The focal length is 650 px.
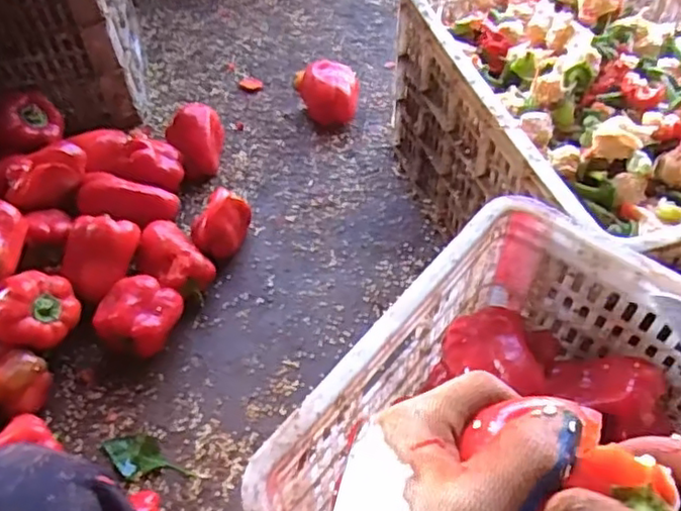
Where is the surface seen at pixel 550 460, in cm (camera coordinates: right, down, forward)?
(8.0, 7.8, 25.1)

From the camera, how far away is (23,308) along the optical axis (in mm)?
753

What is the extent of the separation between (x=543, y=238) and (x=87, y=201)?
24.06 inches

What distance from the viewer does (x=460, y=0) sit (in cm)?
87.5

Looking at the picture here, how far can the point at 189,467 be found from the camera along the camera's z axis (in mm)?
725

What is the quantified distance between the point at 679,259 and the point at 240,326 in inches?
19.76

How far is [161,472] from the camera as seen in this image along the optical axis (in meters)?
0.718

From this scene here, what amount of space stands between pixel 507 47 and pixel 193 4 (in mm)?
758

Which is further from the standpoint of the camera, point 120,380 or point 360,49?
point 360,49

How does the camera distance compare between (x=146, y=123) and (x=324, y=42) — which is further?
(x=324, y=42)

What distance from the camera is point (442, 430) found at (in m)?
0.283

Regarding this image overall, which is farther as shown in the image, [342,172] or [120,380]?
[342,172]

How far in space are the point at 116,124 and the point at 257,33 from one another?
12.86 inches

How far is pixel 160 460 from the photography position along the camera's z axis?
727 millimetres

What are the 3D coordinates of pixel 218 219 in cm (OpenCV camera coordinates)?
(-16.0, -4.7, 86.0)

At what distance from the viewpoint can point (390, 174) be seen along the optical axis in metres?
0.982

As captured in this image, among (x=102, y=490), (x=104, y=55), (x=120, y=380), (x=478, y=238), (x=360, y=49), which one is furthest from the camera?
(x=360, y=49)

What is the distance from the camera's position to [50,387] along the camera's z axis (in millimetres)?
771

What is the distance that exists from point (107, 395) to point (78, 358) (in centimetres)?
6.3

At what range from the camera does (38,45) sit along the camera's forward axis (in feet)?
3.130

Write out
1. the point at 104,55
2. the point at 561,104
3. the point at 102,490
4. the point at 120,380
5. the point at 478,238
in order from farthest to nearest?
the point at 104,55, the point at 120,380, the point at 561,104, the point at 478,238, the point at 102,490

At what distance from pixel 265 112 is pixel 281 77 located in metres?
0.092

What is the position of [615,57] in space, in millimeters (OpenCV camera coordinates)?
(287, -207, 682)
